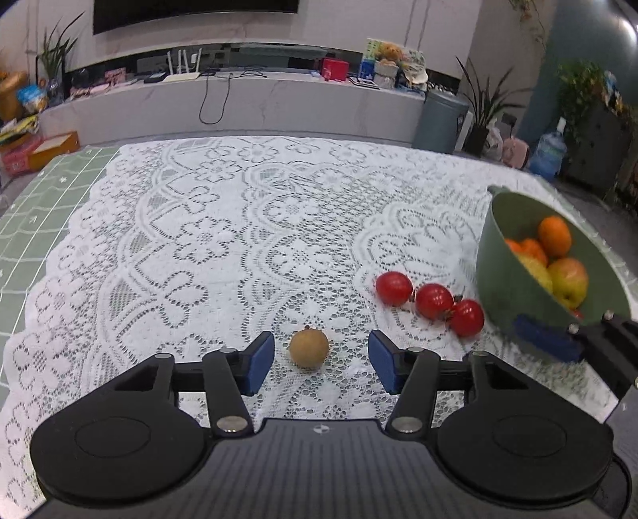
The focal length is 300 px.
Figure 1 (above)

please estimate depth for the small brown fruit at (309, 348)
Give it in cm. Maybe 18.6 centimeters.
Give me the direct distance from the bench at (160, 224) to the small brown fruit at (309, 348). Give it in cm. About 21.1 centimeters.
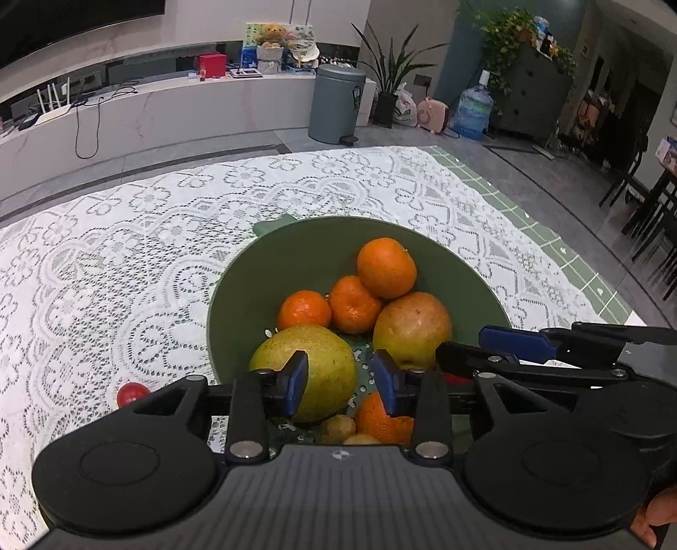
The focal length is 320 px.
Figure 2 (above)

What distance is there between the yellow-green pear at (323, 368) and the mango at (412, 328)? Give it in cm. Just about 7.3 centimeters.
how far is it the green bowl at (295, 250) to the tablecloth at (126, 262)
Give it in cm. It comes to 19.8 centimeters.
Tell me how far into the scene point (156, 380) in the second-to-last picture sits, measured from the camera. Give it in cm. That's 7.6 centimeters.
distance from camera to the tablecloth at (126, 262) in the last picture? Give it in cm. 28.0 centimeters from the camera.
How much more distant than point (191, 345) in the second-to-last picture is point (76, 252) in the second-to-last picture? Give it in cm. Close to 3.8 centimeters.
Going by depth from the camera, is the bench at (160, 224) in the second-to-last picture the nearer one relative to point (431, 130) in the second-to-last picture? Yes
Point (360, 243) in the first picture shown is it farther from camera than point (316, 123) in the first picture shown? No
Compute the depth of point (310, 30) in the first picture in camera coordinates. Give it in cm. Point (310, 30) in the first picture sits about 134.3 centimeters away.
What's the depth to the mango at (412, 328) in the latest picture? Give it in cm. Roughly 21.7 centimeters.
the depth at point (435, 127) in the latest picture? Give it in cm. The depth is 198.4 centimeters.
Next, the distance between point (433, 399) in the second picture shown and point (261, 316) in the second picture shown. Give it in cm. About 16.3 centimeters, straight-line.
